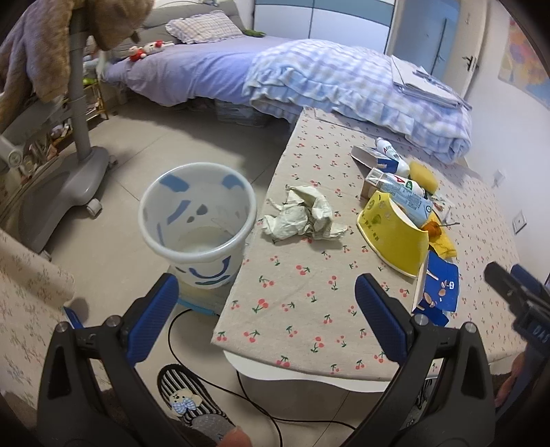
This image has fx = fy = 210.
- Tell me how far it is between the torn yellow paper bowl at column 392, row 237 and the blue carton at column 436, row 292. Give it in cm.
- About 11.1 cm.
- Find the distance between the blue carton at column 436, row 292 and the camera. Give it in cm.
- About 20.8 cm.
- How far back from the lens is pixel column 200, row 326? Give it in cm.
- About 45.9 cm.
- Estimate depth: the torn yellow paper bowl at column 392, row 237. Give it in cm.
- About 23.7 cm.
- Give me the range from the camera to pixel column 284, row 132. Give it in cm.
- About 100.9 cm.
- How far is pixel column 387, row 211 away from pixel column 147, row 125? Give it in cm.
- About 125.7 cm.
